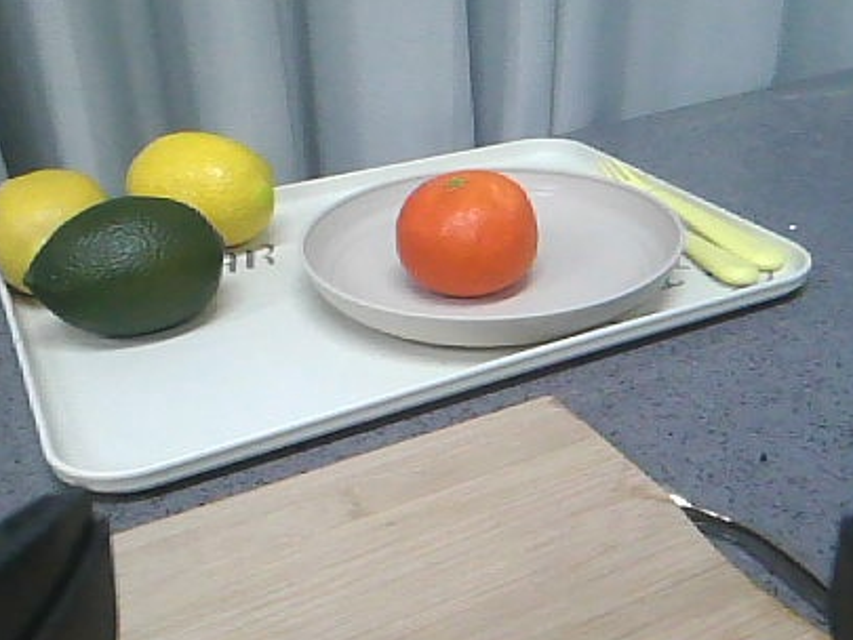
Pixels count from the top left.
Question: To grasp the orange at (466, 234), what opening width is needed (cm)? Leave out the unit.
Answer: 6.8

Question: how far the plate at (611, 243) from the orange at (466, 234)
Use cm. Leave out the unit.
Answer: 12.2

